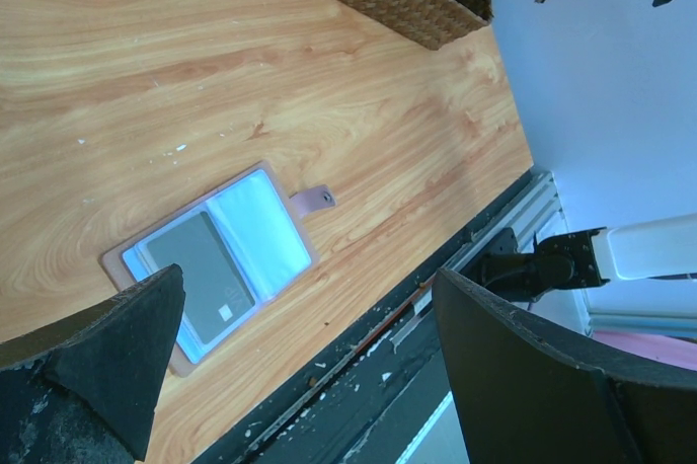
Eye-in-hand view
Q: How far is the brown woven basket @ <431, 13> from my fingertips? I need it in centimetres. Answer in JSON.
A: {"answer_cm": 43.9}
